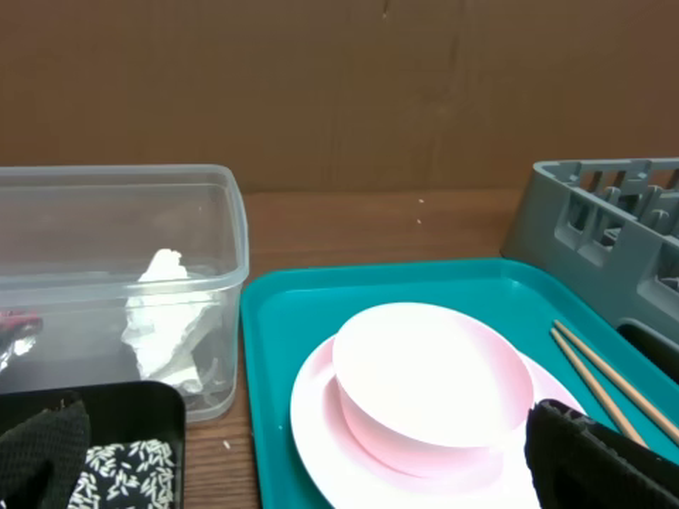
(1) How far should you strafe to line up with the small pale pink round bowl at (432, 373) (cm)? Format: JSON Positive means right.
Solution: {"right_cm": 8.6}
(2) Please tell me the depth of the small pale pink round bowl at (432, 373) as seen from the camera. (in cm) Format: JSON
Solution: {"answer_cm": 32.2}
